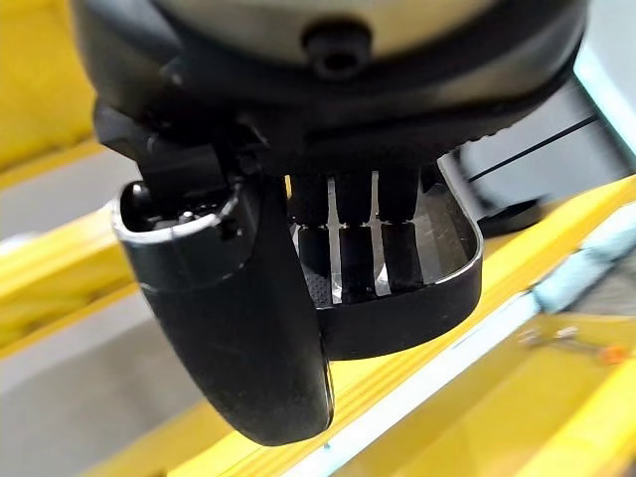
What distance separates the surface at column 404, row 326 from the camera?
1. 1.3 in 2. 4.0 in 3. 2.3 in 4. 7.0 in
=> 2.
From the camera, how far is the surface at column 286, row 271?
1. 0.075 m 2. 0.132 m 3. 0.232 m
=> 1.
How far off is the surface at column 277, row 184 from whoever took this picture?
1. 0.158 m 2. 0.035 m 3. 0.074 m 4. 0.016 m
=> 3.
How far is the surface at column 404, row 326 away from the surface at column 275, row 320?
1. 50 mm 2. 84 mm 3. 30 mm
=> 1.
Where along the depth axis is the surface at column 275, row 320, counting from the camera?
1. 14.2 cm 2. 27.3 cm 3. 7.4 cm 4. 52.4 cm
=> 3.
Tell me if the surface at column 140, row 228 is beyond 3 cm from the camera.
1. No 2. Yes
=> 2.
